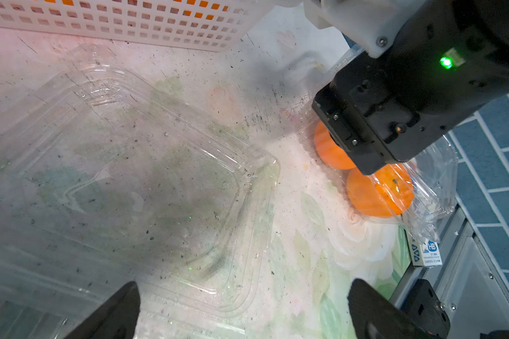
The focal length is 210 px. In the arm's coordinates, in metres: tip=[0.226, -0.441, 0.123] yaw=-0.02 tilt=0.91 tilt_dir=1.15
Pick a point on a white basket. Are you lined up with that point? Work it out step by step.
White basket: at (167, 1)
Going straight down, the gripper lands at: (188, 263)
Error right in the picture ≈ -0.048 m
Error up in the picture ≈ 0.190 m
Picture right, in the arm's axes = (cos(yaw), sin(yaw)) = (cos(-0.02), sin(-0.02)) = (1.000, -0.020)
Picture up, in the arm's axes = (-sin(yaw), cos(yaw)) = (0.020, 1.000)
Move = error right * picture right + error up * picture up = -0.048 * (1.000, -0.020) + 0.190 * (0.020, 1.000) = (-0.044, 0.191) m
Target = tip + move = (0.226, -0.441) + (-0.044, 0.191) = (0.182, -0.250) m
Length of the move = sqrt((-0.044)^2 + 0.191^2) = 0.196 m
Lined up (within 0.02 m)? 0.196 >= 0.02, so no
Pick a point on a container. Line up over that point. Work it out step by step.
Container: at (103, 190)
Going straight down, the gripper lands at: (188, 263)
Error right in the picture ≈ -0.072 m
Error up in the picture ≈ 0.055 m
Picture right, in the arm's axes = (cos(yaw), sin(yaw)) = (cos(-0.02), sin(-0.02)) = (1.000, -0.020)
Picture up, in the arm's axes = (-sin(yaw), cos(yaw)) = (0.020, 1.000)
Move = error right * picture right + error up * picture up = -0.072 * (1.000, -0.020) + 0.055 * (0.020, 1.000) = (-0.071, 0.056) m
Target = tip + move = (0.226, -0.441) + (-0.071, 0.056) = (0.155, -0.385) m
Length of the move = sqrt((-0.071)^2 + 0.056^2) = 0.090 m
Lined up already (within 0.02 m)? 0.090 >= 0.02, so no
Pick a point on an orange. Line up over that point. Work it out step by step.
Orange: at (381, 193)
Going straight down, the gripper lands at: (188, 263)
Error right in the picture ≈ 0.208 m
Error up in the picture ≈ 0.066 m
Picture right, in the arm's axes = (cos(yaw), sin(yaw)) = (cos(-0.02), sin(-0.02)) = (1.000, -0.020)
Picture up, in the arm's axes = (-sin(yaw), cos(yaw)) = (0.020, 1.000)
Move = error right * picture right + error up * picture up = 0.208 * (1.000, -0.020) + 0.066 * (0.020, 1.000) = (0.209, 0.062) m
Target = tip + move = (0.226, -0.441) + (0.209, 0.062) = (0.435, -0.379) m
Length of the move = sqrt(0.209^2 + 0.062^2) = 0.218 m
Lined up already (within 0.02 m)? 0.218 >= 0.02, so no
